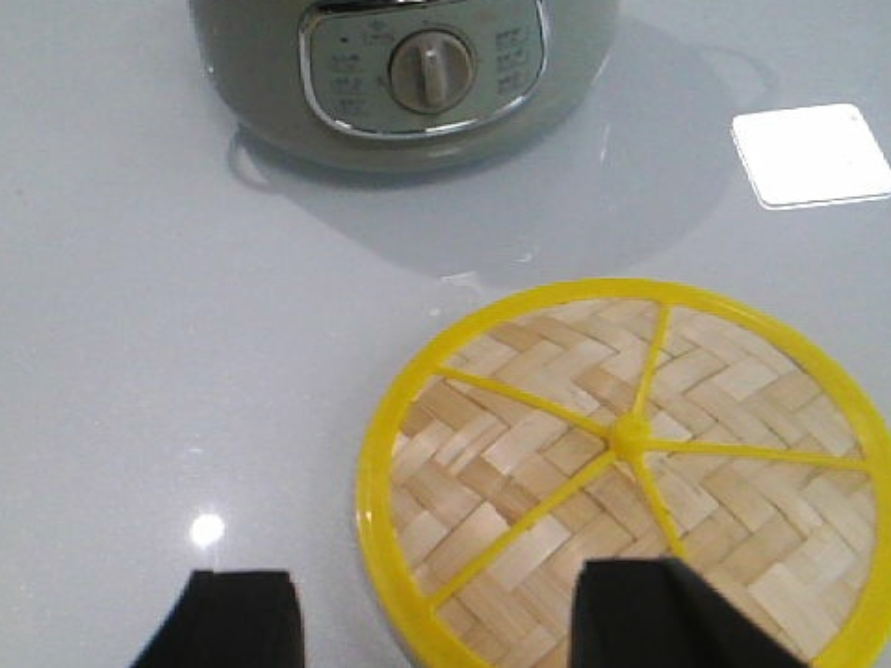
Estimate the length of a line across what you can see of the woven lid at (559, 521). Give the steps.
True size ≈ 21.9 cm
Opposite edges: (371, 572), (887, 433)
Size in pixels = √((887 − 371)² + (572 − 433)²) = 534 px
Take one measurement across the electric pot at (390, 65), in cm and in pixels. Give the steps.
True size ≈ 21.6 cm
Opposite edges: (206, 64), (600, 64)
Size in pixels = 600 − 206 = 394 px
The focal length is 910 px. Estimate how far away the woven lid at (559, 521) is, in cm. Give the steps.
Depth = focal length × true size / size in pixels = 910 × 21.9 / 534 = 37.3 cm
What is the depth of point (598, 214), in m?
0.499
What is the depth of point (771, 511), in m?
0.350
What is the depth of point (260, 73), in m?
0.470
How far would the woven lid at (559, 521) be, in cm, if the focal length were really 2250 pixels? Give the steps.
Depth = focal length × true size / size in pixels = 2250 × 21.9 / 534 = 92.3 cm
